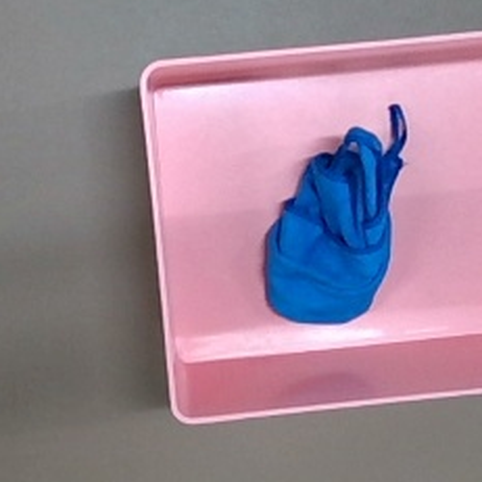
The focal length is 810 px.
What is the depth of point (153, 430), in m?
0.653
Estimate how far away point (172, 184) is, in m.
0.617
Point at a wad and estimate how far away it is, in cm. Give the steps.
Location: (330, 241)
Edges: (318, 323), (343, 139)
Size in pixels = sqrt((343 - 318)^2 + (323 - 139)^2) = 186 px
True size ≈ 14.2 cm
Distance = focal length * true size / size in pixels = 810 * 14.2 / 186 = 61.8 cm
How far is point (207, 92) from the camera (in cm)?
60.5
